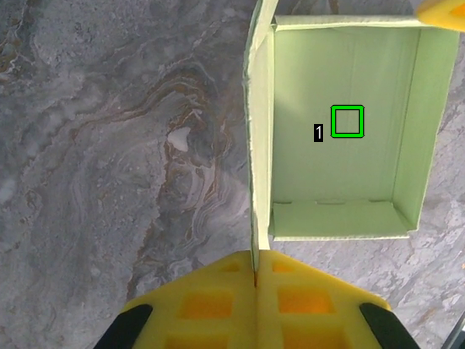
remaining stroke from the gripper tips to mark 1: 0.167 m.
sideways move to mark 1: Right by 0.071 m.
